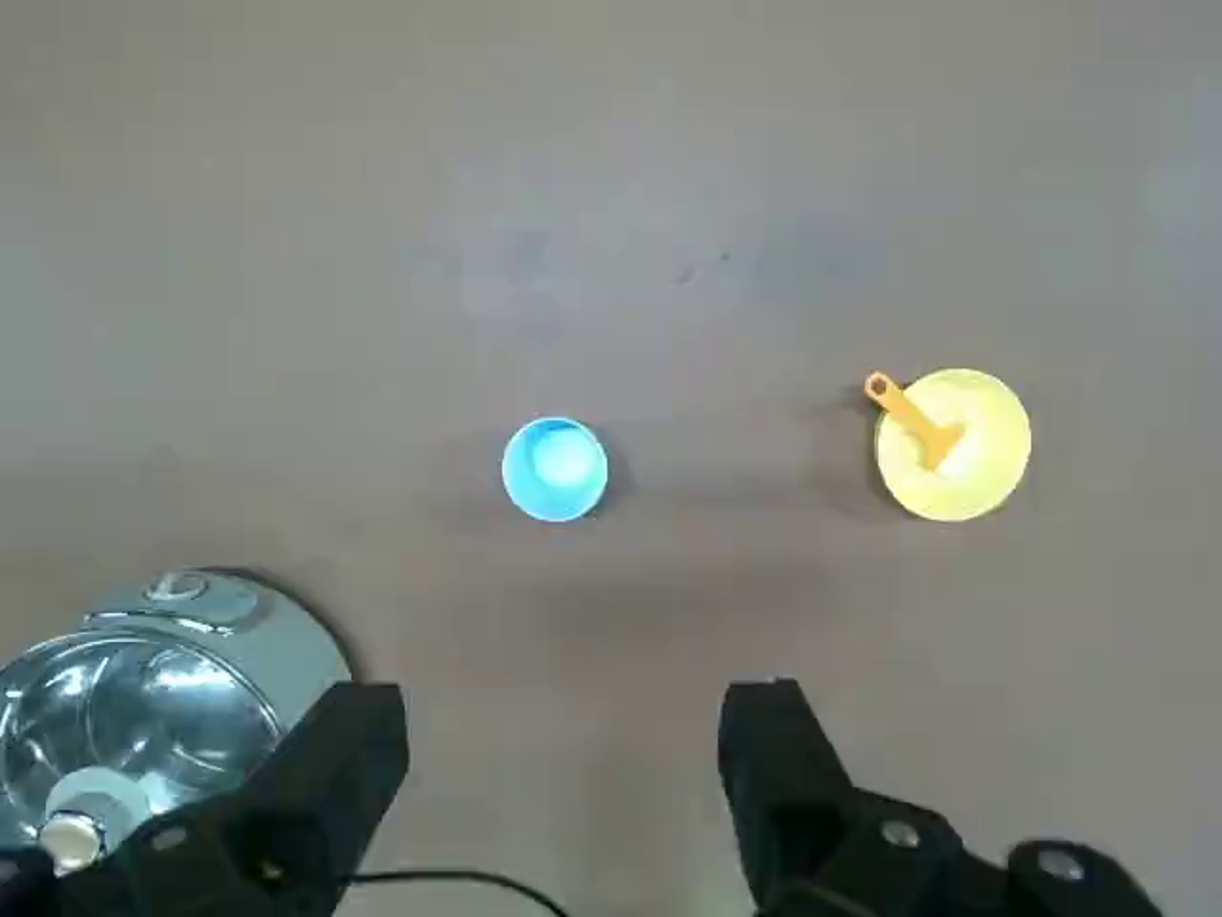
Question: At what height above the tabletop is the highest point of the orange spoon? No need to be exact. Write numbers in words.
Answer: Fifty millimetres

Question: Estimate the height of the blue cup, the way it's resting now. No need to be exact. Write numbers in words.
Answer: Fifty millimetres

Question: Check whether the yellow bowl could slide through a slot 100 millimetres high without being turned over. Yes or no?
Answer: Yes

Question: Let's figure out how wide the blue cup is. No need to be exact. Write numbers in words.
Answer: Eighty millimetres

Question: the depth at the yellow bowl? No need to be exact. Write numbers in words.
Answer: Six hundred two millimetres

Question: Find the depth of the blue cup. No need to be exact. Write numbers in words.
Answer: Six hundred twelve millimetres

